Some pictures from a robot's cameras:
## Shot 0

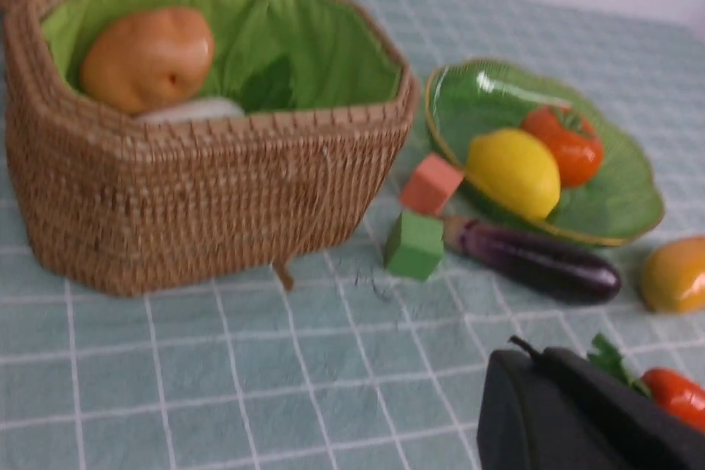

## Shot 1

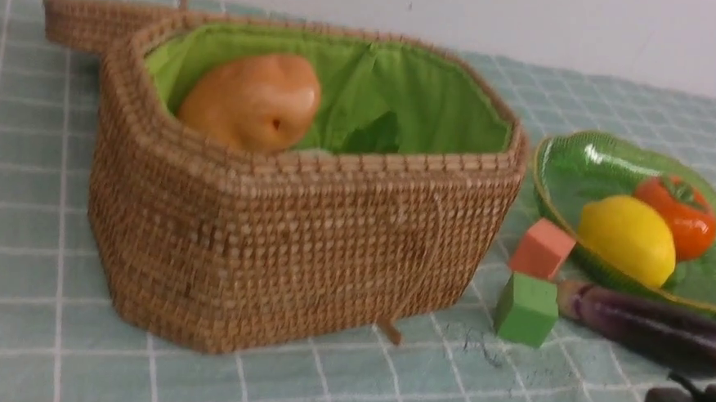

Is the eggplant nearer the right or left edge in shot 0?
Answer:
Right
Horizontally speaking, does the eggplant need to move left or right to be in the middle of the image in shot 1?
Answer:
Left
